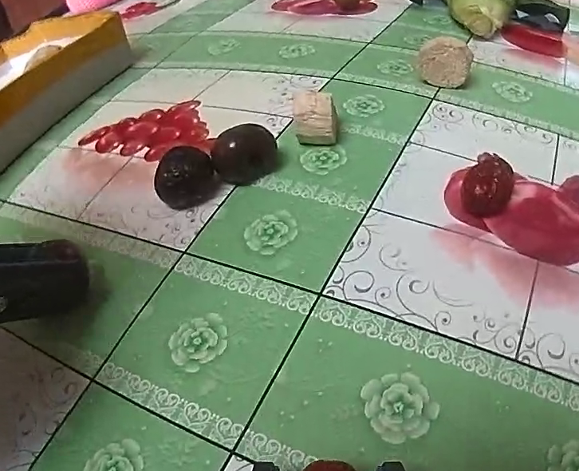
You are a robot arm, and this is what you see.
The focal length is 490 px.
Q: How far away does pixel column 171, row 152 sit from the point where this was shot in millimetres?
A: 203 mm
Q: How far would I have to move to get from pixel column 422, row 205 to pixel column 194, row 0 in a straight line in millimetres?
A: 371 mm
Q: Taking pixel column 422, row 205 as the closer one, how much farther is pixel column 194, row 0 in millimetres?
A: 256 mm
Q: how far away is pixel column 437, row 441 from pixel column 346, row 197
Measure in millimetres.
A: 105 mm
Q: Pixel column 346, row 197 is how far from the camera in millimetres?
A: 196 mm
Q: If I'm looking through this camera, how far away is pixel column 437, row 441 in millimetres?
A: 121 mm
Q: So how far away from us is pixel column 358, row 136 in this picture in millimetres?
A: 226 mm
